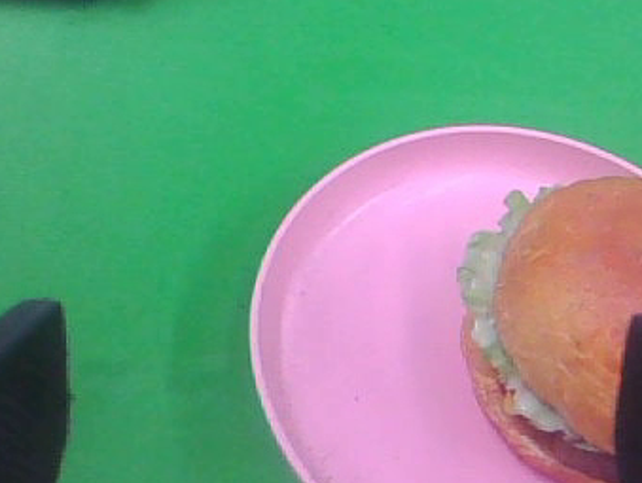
1. What distance is the pink plate at pixel (355,370) from the camera at? No need to be exact. Don't guess: give "NOT_FOUND" if it isn't shown.
approx. 390 millimeters
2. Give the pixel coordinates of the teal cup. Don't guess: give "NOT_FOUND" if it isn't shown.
NOT_FOUND
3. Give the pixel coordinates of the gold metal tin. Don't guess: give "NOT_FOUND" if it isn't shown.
NOT_FOUND
4. Distance of the surface at (122,309) from the lens? No need to be exact.
approx. 410 millimeters
